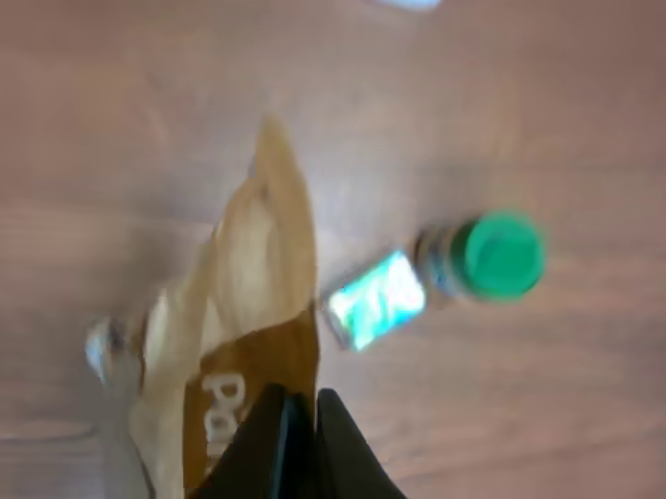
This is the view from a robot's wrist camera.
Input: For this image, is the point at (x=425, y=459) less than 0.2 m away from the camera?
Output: no
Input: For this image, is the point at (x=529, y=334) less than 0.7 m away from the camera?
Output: yes
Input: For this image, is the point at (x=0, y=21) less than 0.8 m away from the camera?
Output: yes
